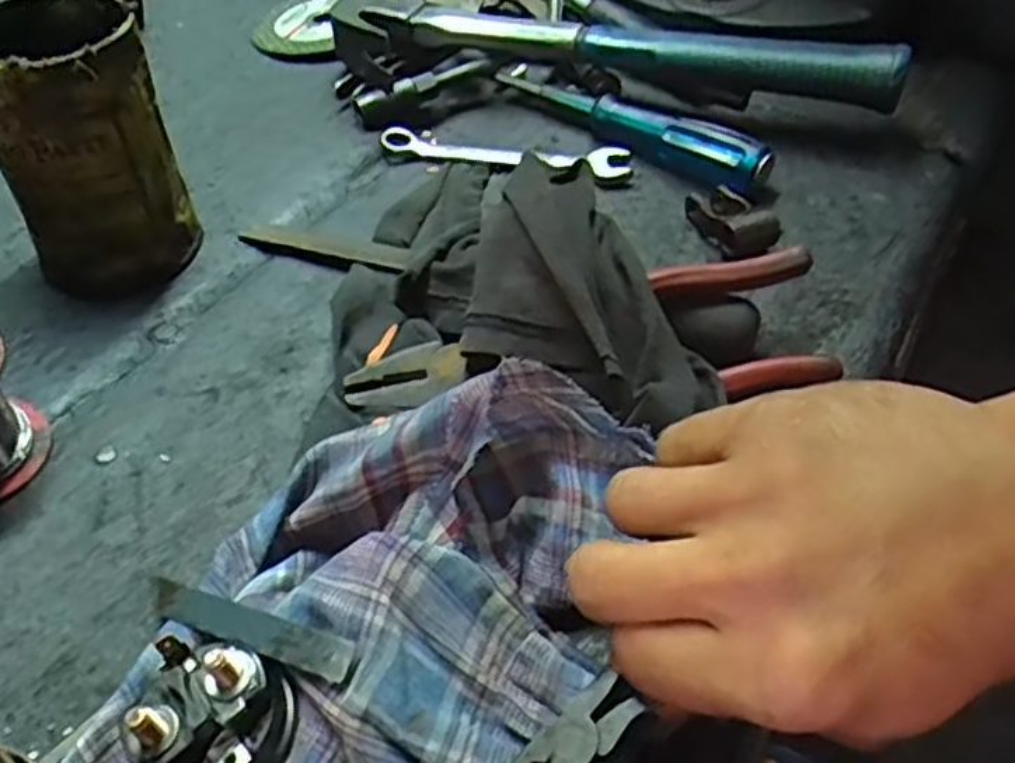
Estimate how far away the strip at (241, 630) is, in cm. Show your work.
Edges: (154, 588), (351, 665)
True span across the line of sight ~ 6.9 cm
Apparent span = sqrt((351 - 154)**2 + (665 - 588)**2) = 212 px
Focal length ~ 880 px
Depth = focal length * true span / apparent span = 880 * 6.9 / 212 = 28.6 cm
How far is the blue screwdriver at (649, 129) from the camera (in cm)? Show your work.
Edges: (496, 82), (769, 173)
True span across the line of sight ~ 16.1 cm
Apparent span = sqrt((769 - 496)**2 + (173 - 82)**2) = 288 px
Depth = focal length * true span / apparent span = 880 * 16.1 / 288 = 49.2 cm
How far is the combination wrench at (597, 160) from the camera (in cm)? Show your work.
Edges: (380, 144), (633, 168)
True span across the line of sight ~ 14.1 cm
Apparent span = sqrt((633 - 380)**2 + (168 - 144)**2) = 254 px
Depth = focal length * true span / apparent span = 880 * 14.1 / 254 = 48.9 cm
